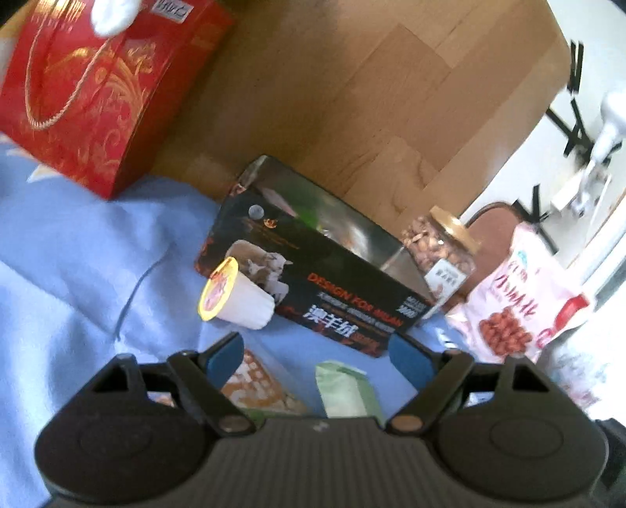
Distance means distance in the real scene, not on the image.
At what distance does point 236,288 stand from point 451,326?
1.327 ft

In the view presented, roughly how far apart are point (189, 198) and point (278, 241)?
13.9 centimetres

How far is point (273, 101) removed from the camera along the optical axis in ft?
0.971

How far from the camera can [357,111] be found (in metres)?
0.311

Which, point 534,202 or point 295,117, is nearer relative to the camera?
point 295,117

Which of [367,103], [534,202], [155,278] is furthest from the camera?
[534,202]

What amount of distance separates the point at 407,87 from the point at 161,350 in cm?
36.2

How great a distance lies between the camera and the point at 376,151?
0.346m

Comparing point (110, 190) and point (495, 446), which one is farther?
point (110, 190)

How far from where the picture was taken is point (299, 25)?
23.9cm

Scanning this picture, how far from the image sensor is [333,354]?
0.827 feet

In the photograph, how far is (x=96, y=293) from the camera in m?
0.143

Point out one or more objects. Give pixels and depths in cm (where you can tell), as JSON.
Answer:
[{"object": "white cup", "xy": [235, 297], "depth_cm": 18.2}, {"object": "green packet", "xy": [344, 391]}, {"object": "nut jar", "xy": [438, 242], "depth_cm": 34.5}, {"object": "pink bag", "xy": [520, 305], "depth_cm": 40.8}, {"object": "open black box", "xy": [313, 274], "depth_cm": 22.7}, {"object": "cracker packet", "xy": [254, 383], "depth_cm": 16.7}]

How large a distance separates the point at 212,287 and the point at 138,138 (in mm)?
149

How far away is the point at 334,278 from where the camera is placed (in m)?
0.230

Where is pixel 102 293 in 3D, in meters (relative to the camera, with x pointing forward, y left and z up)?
(0.146, 0.137, -0.016)

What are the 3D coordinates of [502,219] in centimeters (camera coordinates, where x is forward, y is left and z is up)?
(41.7, -30.7, 8.3)

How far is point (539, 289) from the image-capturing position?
39.1 cm
